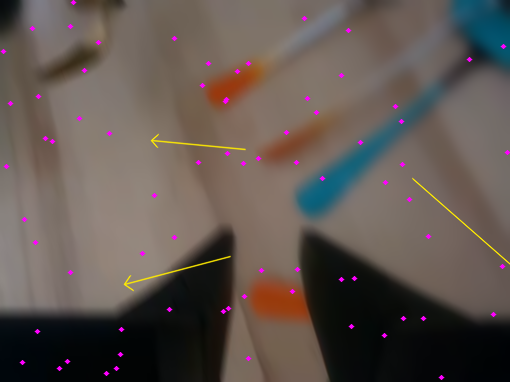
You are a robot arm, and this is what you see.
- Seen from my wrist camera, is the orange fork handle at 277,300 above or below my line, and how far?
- down: 7.0 cm
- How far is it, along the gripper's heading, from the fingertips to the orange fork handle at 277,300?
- 6.7 cm
